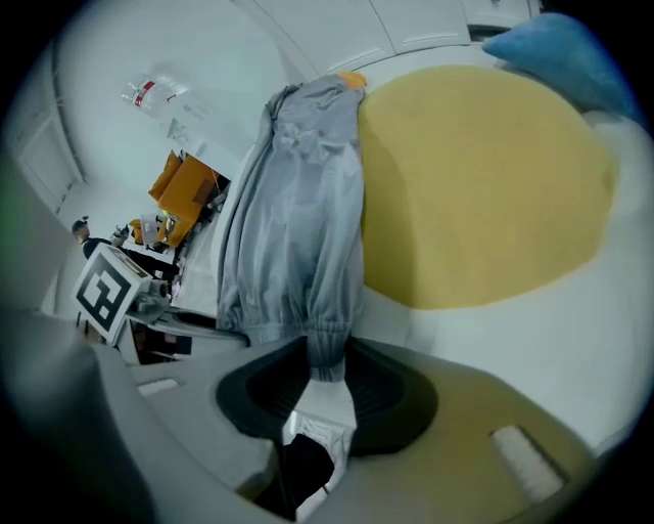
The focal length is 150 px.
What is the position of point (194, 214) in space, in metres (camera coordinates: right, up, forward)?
(-1.239, 0.465, 1.160)

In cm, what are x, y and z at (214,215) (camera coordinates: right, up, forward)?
(-116.2, 50.1, 135.8)

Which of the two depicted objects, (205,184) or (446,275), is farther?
(205,184)

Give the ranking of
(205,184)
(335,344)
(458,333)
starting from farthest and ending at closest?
(205,184), (335,344), (458,333)

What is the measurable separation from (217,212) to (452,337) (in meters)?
1.708

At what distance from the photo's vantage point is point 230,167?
42.23 inches

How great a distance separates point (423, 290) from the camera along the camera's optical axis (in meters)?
0.087

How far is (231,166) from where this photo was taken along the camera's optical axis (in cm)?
106.3

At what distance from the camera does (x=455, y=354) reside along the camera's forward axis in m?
0.066

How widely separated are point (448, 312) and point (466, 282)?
0.068 feet

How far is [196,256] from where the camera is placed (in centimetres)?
134.8

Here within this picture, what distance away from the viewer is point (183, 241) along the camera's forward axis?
1.889 metres

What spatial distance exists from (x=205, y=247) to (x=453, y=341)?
1664 mm

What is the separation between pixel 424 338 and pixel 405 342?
0.012 metres

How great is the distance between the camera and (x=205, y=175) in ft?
3.871

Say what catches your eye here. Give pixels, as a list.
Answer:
- shorts (302, 224)

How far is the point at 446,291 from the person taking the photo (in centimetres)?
7.9
